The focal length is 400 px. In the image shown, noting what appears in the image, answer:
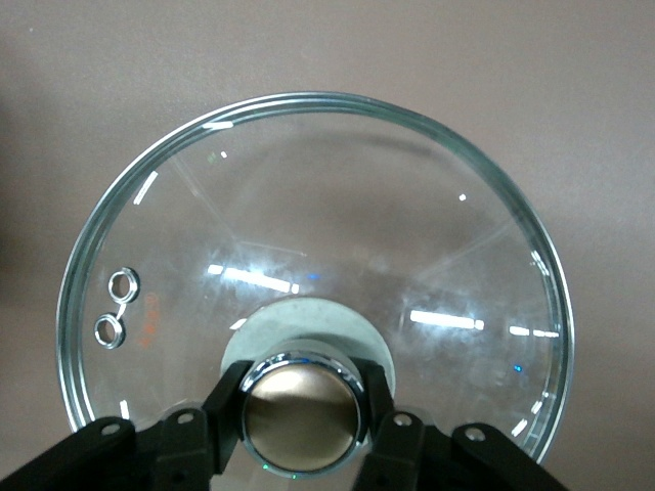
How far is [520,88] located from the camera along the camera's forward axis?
257mm

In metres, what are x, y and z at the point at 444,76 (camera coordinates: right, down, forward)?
(0.074, -0.113, 0.255)

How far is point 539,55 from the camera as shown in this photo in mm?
252

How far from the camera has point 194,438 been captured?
103 millimetres

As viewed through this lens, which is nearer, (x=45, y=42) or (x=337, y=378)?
(x=337, y=378)

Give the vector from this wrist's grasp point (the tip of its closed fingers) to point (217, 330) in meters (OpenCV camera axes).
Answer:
(-0.054, -0.016, 0.060)

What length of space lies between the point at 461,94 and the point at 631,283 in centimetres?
18.6

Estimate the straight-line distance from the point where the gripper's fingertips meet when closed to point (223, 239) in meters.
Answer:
0.102

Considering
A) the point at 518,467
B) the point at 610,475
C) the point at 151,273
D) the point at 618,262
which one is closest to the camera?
the point at 518,467

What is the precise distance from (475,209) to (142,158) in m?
0.166

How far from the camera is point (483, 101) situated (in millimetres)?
259

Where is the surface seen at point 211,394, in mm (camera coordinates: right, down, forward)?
(-40, 48, 132)

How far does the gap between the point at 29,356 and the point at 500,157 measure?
0.375m

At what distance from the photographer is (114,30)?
25.0cm

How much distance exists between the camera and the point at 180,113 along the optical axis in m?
0.261

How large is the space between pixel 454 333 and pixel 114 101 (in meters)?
0.260

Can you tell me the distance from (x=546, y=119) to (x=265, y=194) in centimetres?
19.1

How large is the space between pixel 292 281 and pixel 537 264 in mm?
129

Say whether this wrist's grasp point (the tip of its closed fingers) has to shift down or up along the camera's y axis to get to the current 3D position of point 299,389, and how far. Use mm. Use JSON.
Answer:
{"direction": "up", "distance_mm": 18}

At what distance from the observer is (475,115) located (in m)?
0.260

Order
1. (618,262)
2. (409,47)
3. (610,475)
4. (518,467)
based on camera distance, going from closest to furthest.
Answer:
(518,467) → (409,47) → (618,262) → (610,475)

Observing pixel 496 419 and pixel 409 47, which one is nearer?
pixel 496 419

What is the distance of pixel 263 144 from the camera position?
222mm

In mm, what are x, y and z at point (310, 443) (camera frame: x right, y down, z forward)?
(-6, 62, 127)

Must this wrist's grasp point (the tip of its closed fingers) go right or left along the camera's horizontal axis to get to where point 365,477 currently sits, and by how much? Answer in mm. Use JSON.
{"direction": "right", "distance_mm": 18}

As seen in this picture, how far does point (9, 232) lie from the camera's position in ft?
0.915

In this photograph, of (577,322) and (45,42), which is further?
(577,322)
